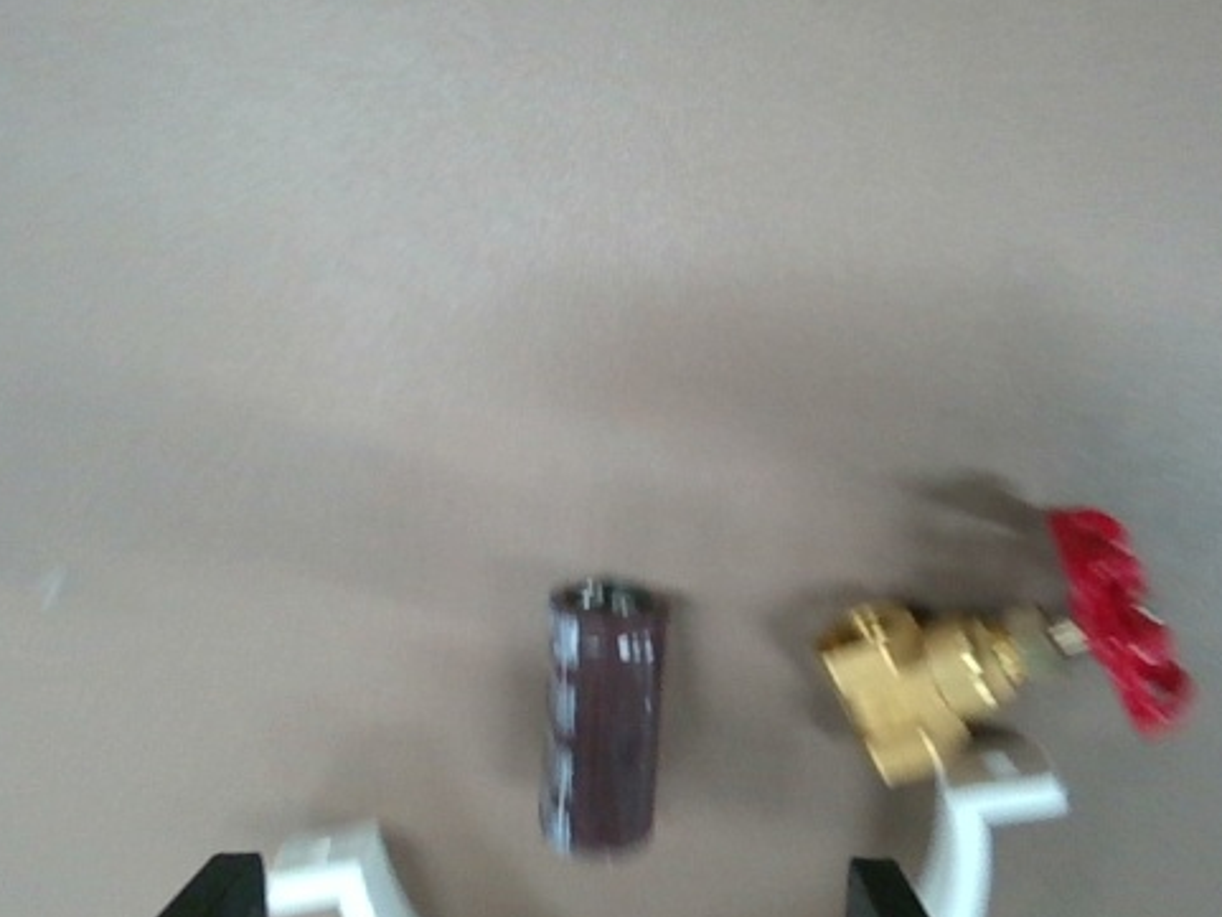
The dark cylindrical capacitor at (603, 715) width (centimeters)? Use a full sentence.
Side to side, the width of the dark cylindrical capacitor at (603, 715) is about 2.7 centimeters.
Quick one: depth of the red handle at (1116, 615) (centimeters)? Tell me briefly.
The depth of the red handle at (1116, 615) is 19.9 centimeters.
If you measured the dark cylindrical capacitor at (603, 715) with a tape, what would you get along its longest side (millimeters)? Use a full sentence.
Based on the photo, the length of the dark cylindrical capacitor at (603, 715) is estimated at 67 millimeters.
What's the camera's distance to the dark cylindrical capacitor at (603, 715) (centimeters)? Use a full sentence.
The dark cylindrical capacitor at (603, 715) sits 23.0 centimeters from the camera.
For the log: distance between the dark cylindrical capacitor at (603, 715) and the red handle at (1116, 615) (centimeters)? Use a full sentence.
The real-world distance between the dark cylindrical capacitor at (603, 715) and the red handle at (1116, 615) is approximately 11.2 centimeters.
